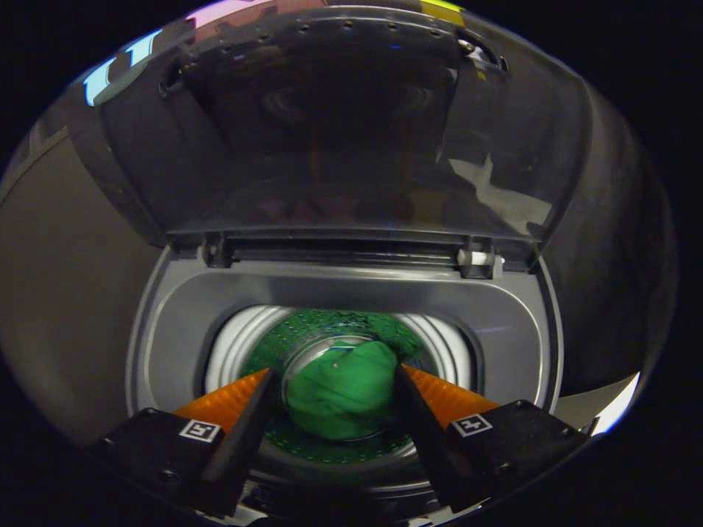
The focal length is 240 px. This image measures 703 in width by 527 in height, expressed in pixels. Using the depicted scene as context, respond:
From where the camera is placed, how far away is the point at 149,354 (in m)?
0.158

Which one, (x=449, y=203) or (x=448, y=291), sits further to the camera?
(x=448, y=291)

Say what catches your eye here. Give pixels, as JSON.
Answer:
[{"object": "bundled green garment", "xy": [341, 399]}, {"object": "drum", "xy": [233, 339]}, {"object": "top-loading washing machine", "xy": [176, 315]}]

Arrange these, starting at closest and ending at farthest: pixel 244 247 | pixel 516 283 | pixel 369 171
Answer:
pixel 369 171 < pixel 516 283 < pixel 244 247

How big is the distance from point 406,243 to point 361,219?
0.048 metres

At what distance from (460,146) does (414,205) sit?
6.7 cm

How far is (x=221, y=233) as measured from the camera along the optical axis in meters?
0.220

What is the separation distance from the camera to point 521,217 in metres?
0.171

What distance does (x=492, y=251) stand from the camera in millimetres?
196

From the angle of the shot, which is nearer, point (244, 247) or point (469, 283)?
point (469, 283)

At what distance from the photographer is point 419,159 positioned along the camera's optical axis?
0.477 feet

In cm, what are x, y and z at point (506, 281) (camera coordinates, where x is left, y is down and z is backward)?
(-15.1, 1.9, -19.2)

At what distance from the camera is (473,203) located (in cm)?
17.0

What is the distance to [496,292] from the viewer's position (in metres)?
0.188

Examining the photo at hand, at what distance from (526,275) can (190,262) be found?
37.4 cm

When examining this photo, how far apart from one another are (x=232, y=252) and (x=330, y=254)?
4.28 inches

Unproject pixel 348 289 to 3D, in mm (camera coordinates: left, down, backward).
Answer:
(3, 27, -210)

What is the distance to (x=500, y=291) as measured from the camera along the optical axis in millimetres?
186
